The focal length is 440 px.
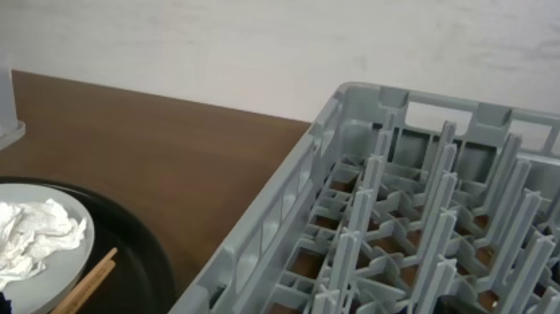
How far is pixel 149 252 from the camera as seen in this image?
0.340 meters

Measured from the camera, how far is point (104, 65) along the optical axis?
2.292 feet

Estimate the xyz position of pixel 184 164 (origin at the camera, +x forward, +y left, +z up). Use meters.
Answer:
(0.506, 0.113, -0.009)

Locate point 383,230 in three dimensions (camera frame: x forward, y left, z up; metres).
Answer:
(0.400, -0.089, -0.064)

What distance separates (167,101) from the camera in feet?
2.221

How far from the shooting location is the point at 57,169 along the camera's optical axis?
18.38 inches

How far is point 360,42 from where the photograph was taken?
0.589m

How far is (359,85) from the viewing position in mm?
495

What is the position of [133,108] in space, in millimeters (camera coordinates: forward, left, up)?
(638, 222, 75)

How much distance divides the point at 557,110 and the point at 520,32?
0.350ft

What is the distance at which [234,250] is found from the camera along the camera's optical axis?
230 mm

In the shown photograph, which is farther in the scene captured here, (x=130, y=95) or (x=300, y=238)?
(x=130, y=95)

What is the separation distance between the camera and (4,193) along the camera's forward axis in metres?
0.382

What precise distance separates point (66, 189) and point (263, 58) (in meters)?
0.343

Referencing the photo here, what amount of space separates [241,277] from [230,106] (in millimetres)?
454

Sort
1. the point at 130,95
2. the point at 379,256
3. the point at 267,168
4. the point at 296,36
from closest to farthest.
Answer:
1. the point at 379,256
2. the point at 267,168
3. the point at 296,36
4. the point at 130,95

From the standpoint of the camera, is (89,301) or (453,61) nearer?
(89,301)

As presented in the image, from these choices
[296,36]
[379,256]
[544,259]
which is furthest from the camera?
[296,36]

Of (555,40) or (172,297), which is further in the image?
(555,40)

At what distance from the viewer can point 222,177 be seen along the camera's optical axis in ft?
1.609

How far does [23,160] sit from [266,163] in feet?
0.948

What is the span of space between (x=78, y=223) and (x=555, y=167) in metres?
0.418

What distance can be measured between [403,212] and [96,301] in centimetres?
28.8
